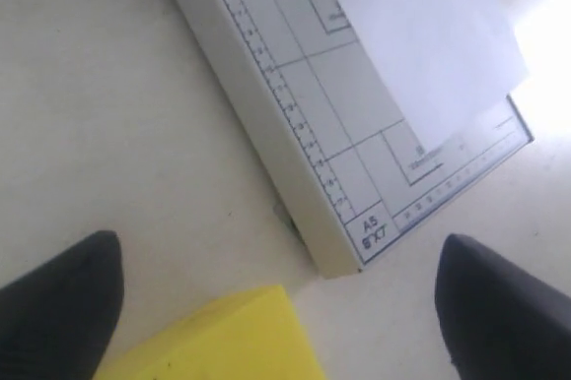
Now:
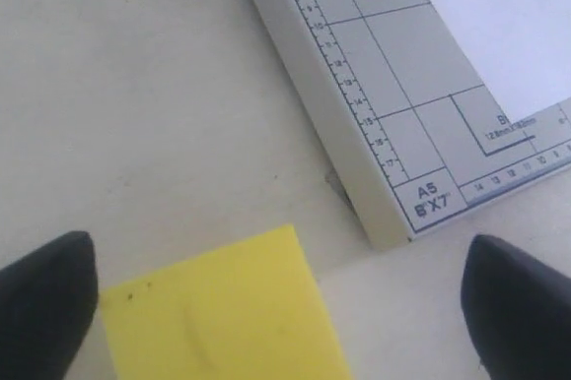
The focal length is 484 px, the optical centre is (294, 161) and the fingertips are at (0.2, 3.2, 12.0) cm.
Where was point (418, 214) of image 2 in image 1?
[365, 246]
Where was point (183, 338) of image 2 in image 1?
out of view
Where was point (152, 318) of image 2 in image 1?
out of view
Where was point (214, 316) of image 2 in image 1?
out of view
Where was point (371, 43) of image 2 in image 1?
[315, 85]
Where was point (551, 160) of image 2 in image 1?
[455, 184]
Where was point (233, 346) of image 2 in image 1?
out of view
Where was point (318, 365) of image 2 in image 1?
out of view
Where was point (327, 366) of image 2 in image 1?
out of view
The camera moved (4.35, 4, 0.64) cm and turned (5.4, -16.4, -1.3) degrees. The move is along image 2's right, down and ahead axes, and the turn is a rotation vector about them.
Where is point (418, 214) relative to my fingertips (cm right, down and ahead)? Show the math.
Same point in image 1: (365, 246)
Lens distortion: small
Corrected for the turn = (365, 246) rotated by (-5.4, 16.4, 1.3) degrees = (518, 308)
Shift in x = 518 − 418 = 100 px
Pixels from centre = 518 − 294 = 224 px
Depth = (focal length × move right − pixels from centre × move ahead) / shift = (484 × 4.35 − 224 × 0.64) / 100 = (2105.4 − 143.36) / 100 = 1962.04 / 100 = 19.6 cm
Right of the camera = (x − centre x) × depth / focal length = (418 − 294) × 19.6 / 484 = 5.0 cm
Down from the camera = (y − centre y) × depth / focal length = (214 − 161) × 19.6 / 484 = 2.1 cm
Offset = (right, down, depth) − fingertips = (5.0, 2.1, 19.6) − (0.2, 3.2, 12.0) = (4.8, -1.1, 7.6) cm
Between the fingers? no
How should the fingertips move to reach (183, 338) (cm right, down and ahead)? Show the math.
Same point in image 1: out of view, so can't triangulate
Depth ≈ 13.5 cm
Right of the camera = (x − centre x) × depth / focal length = (183 − 294) × 13.5 / 484 = -3.1 cm
Down from the camera = (y − centre y) × depth / focal length = (338 − 161) × 13.5 / 484 = 4.9 cm
Offset = (right, down, depth) − fingertips = (-3.1, 4.9, 13.5) − (0.2, 3.2, 12.0) = (-3.3, 1.7, 1.5) cm
Between the fingers? no
